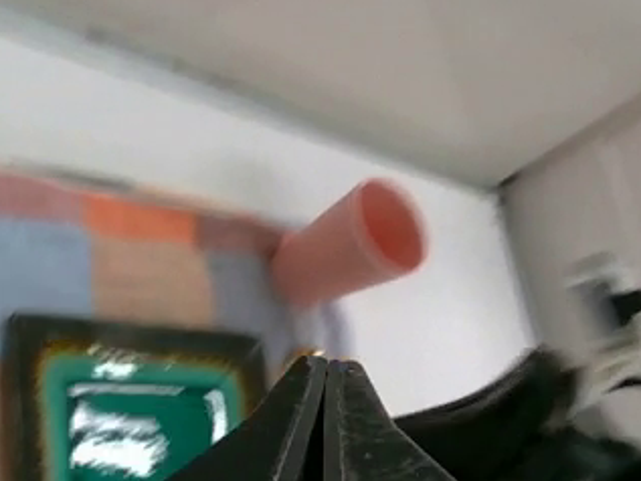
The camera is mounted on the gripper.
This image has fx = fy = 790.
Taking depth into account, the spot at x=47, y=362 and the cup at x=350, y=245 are 24.5 cm apart.
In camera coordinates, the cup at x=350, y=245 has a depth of 63.7 cm.
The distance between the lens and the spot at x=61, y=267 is 56.6 cm.
